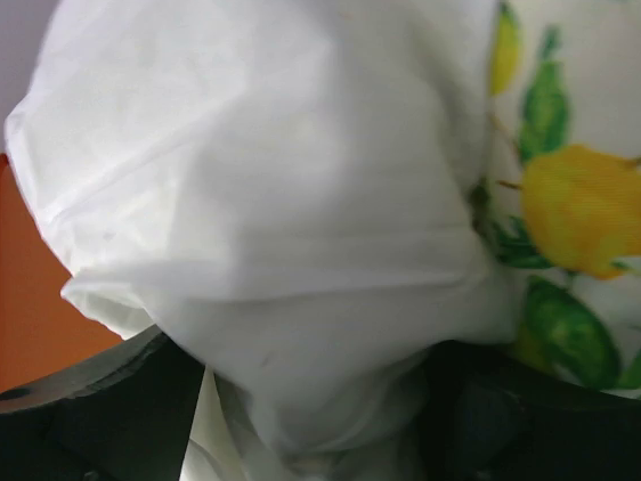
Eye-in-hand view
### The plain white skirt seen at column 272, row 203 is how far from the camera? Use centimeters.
8.5

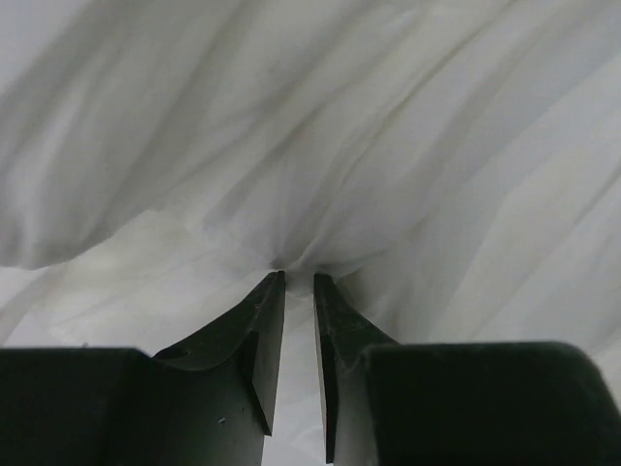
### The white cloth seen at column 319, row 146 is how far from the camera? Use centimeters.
12.1

